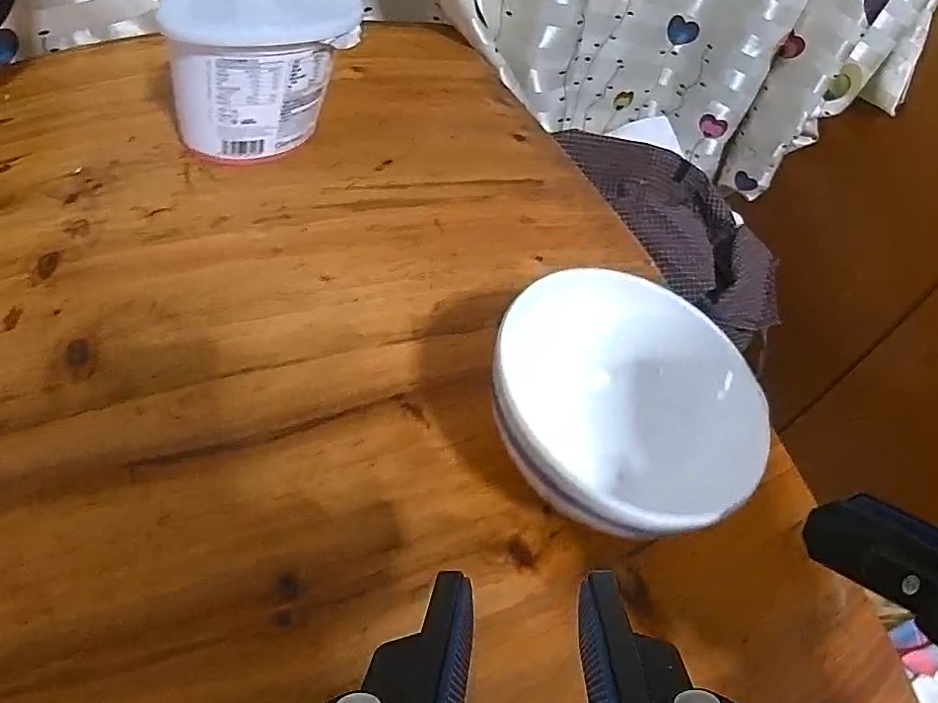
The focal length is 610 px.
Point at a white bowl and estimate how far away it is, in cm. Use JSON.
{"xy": [630, 413], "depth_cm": 25.5}
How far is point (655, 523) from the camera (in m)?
0.19
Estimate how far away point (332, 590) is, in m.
0.20
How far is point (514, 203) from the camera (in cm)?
35.1
